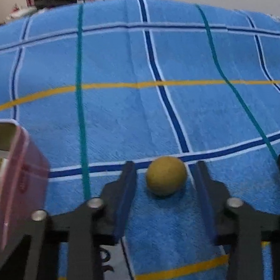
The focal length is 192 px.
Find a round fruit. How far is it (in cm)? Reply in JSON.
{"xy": [166, 178], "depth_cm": 10.8}
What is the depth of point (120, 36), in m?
0.198
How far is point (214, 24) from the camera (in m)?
0.223
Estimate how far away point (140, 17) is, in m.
0.206
